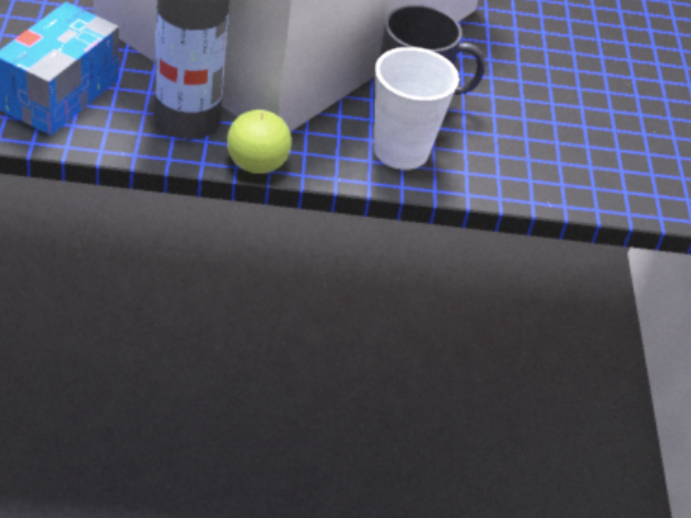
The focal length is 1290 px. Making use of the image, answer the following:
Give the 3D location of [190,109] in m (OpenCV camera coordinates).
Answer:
(-0.172, -0.166, 1.431)

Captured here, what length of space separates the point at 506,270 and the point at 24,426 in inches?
34.91

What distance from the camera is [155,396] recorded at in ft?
6.591

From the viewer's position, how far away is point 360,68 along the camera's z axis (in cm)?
154.8

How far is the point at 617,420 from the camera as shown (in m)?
2.094

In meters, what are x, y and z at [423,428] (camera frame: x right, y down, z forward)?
(0.124, 0.268, 2.033)

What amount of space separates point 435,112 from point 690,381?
783 millimetres

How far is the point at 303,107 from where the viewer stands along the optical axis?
58.59 inches

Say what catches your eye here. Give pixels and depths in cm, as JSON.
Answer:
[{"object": "cup", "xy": [405, 115], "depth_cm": 140.6}, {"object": "box", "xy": [57, 68], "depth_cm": 140.0}, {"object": "bottle", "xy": [191, 23], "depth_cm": 134.9}]

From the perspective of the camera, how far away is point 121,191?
232.1 cm

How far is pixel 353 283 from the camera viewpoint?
223.5 centimetres

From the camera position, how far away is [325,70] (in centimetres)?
148.2

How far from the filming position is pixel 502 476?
6.516 feet
